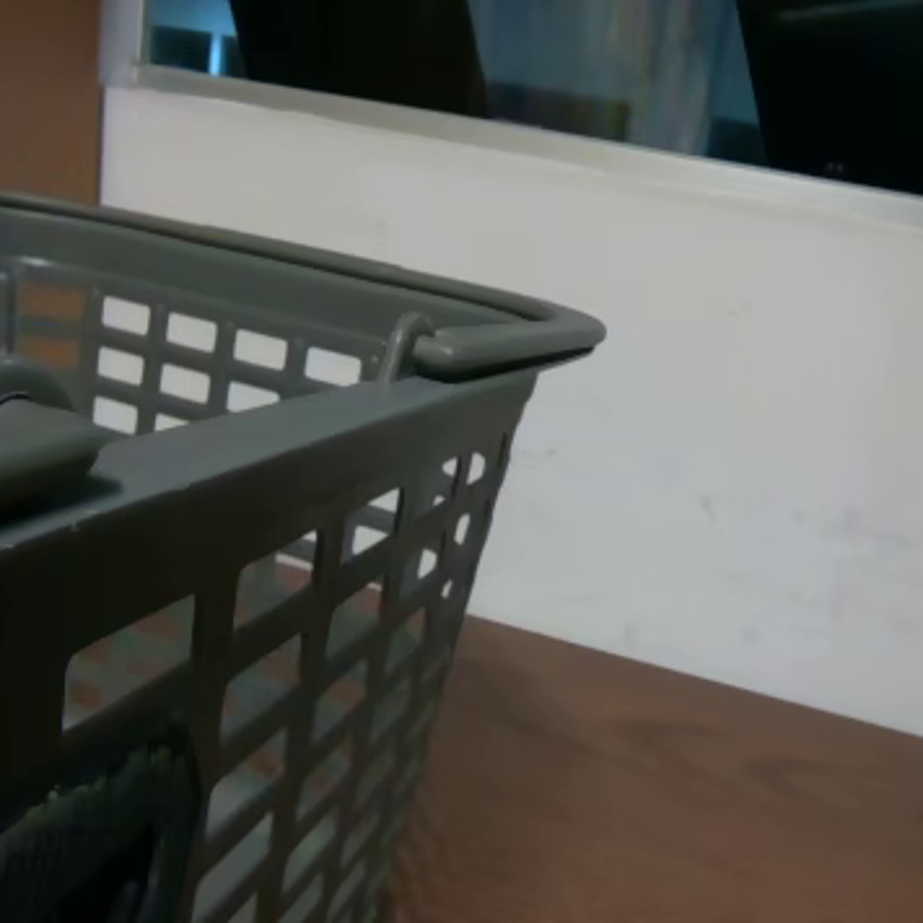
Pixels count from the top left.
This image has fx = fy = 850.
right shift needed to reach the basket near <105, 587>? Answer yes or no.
no

